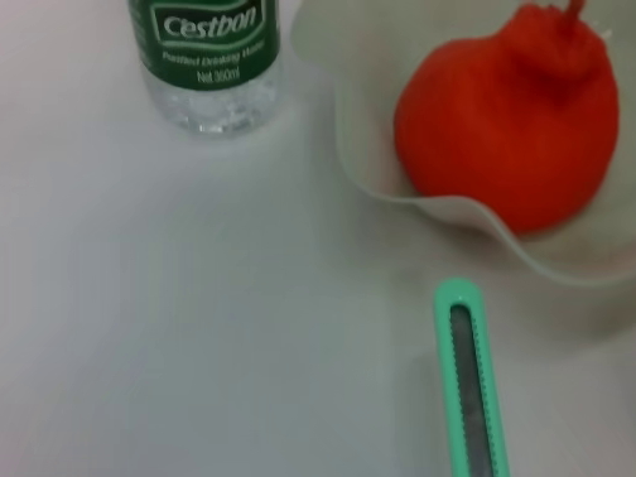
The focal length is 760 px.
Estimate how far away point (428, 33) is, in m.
0.346
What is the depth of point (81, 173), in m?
0.323
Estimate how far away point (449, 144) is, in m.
0.276
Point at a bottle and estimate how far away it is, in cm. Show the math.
Pixel: (210, 51)
Opposite edges: (145, 67), (279, 67)
Size in the image = 279 - 145 = 134 px
Real size ≈ 5.5 cm
Depth = focal length * real size / size in the image = 760 * 5.5 / 134 = 31.2 cm
